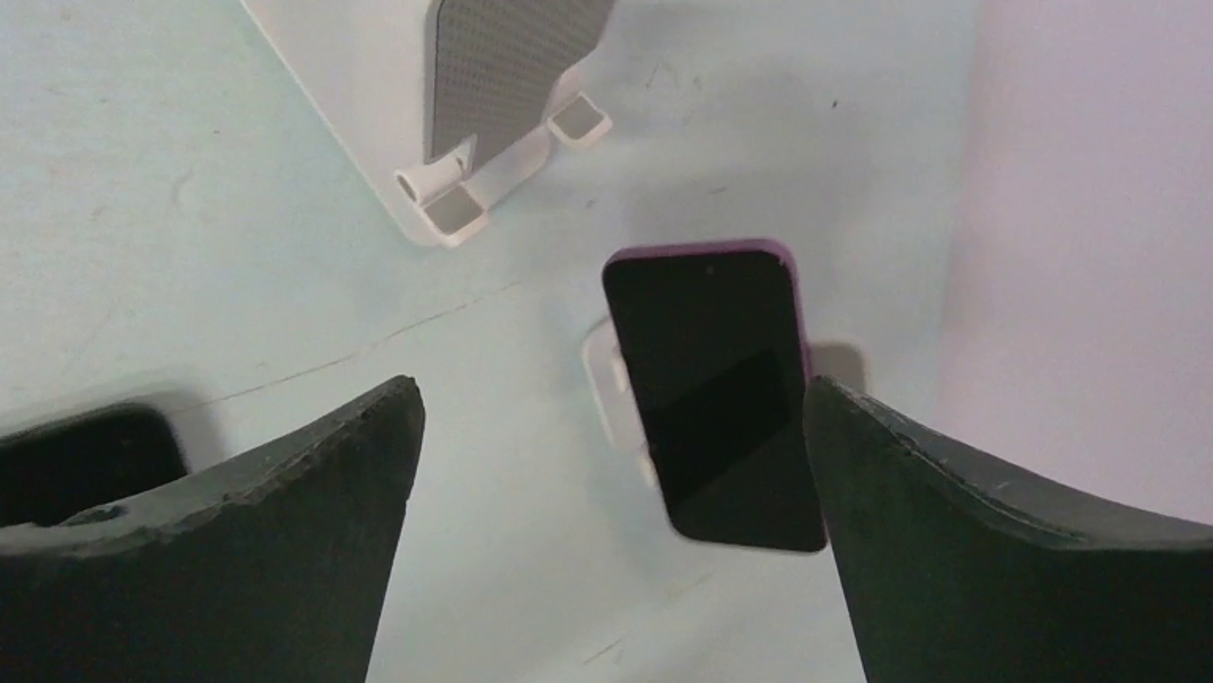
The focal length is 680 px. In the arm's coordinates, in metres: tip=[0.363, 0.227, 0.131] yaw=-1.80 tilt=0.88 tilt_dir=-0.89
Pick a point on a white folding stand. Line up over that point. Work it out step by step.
White folding stand: at (427, 57)
Spot straight below the gripper: (411, 297)
Offset right in the picture: about -0.030 m, after correcting for the viewing angle (in raw pixels, the point is right of the landing spot)
Offset up in the picture: about 0.068 m
Picture right, in the arm's axes = (cos(yaw), sin(yaw)) = (cos(-1.80), sin(-1.80)) = (-0.227, -0.974)
Picture up, in the arm's axes = (-sin(yaw), cos(yaw)) = (0.974, -0.227)
Move = offset right * picture right + offset up * picture up = -0.030 * (-0.227, -0.974) + 0.068 * (0.974, -0.227) = (0.073, 0.014) m
Goal = tip + move = (0.363, 0.227) + (0.073, 0.014) = (0.436, 0.241) m
Length of the move = sqrt(0.073^2 + 0.014^2) = 0.074 m
Lined up to begin with (within 0.02 m)? 0.074 >= 0.02, so no
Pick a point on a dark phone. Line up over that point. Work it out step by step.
Dark phone: at (103, 455)
Spot straight below the gripper: (411, 297)
Offset right in the picture: about -0.095 m
Offset up in the picture: about -0.031 m
Picture right, in the arm's axes = (cos(yaw), sin(yaw)) = (cos(-1.80), sin(-1.80)) = (-0.227, -0.974)
Picture up, in the arm's axes = (-sin(yaw), cos(yaw)) = (0.974, -0.227)
Move = offset right * picture right + offset up * picture up = -0.095 * (-0.227, -0.974) + (-0.031) * (0.974, -0.227) = (-0.009, 0.100) m
Goal = tip + move = (0.363, 0.227) + (-0.009, 0.100) = (0.354, 0.327) m
Length of the move = sqrt((-0.009)^2 + 0.100^2) = 0.100 m
Lined up to begin with (within 0.02 m)? 0.100 >= 0.02, so no
